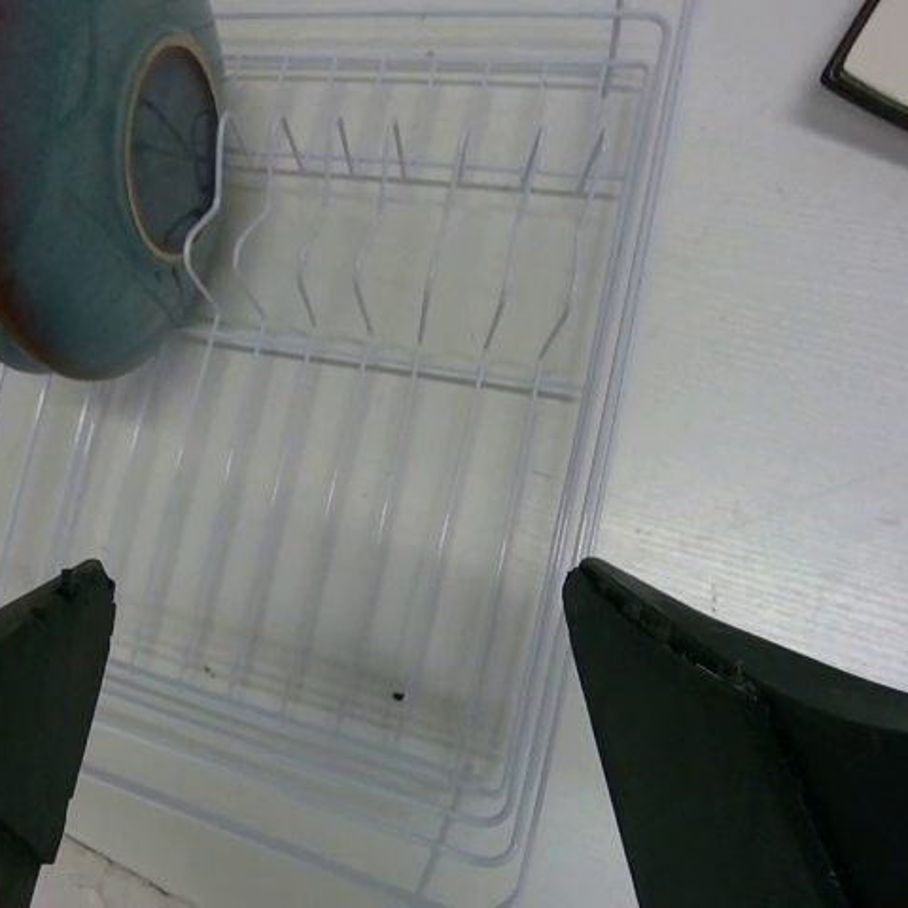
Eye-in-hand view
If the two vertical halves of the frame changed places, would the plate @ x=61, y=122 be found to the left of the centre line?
No
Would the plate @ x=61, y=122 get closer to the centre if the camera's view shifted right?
No
